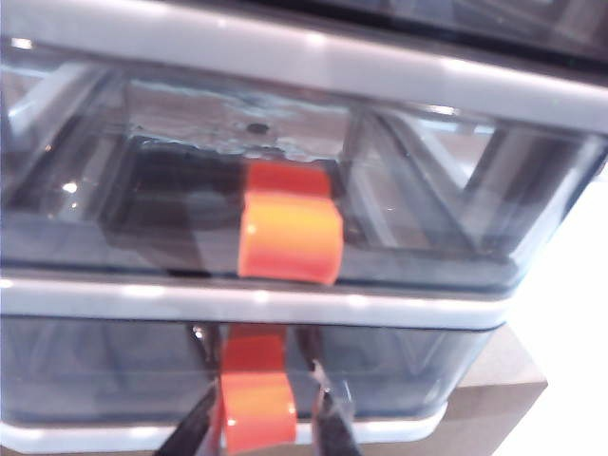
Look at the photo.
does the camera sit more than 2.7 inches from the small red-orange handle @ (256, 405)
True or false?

true

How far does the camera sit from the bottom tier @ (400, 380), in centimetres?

12.9 centimetres

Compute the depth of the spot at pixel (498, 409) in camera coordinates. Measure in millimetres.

167 millimetres

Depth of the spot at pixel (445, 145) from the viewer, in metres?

0.088 metres

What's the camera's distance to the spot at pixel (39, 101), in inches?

2.8 inches

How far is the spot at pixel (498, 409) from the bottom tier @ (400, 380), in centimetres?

6.4 centimetres

